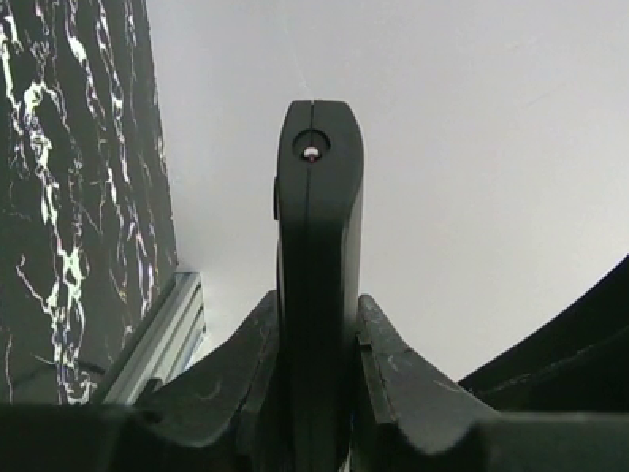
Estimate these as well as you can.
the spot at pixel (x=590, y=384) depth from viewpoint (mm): 172
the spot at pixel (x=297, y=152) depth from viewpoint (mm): 98
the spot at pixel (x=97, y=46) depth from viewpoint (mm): 469
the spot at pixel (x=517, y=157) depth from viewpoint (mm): 700
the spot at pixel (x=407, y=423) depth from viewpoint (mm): 74
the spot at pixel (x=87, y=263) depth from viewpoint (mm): 441
